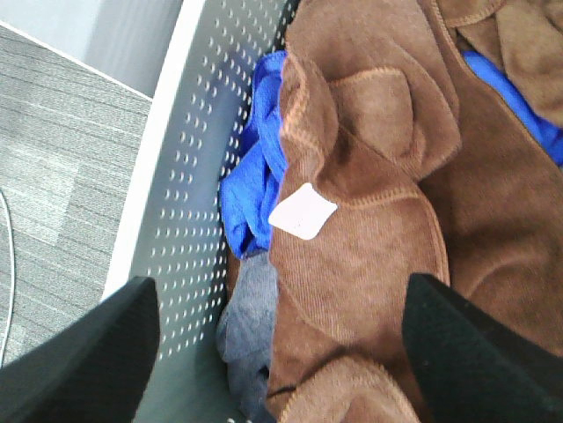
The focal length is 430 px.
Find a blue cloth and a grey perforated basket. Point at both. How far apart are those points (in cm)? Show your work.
Blue cloth: at (251, 189), depth ≈ 27.8 cm
Grey perforated basket: at (171, 240), depth ≈ 24.1 cm
Offset in the image plane ≈ 5.1 cm
Depth offset = 27.8 - 24.1 = 3.7 cm
Straight-line distance = √(offset in the image plane² + depth offset²) = √(5.1² + 3.7²) = 6.3 cm
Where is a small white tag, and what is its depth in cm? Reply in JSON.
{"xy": [303, 211], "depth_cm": 22.6}
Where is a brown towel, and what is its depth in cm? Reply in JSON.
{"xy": [519, 33], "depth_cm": 25.7}
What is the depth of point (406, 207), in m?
0.23
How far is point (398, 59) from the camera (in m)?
0.25
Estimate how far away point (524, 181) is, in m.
0.25
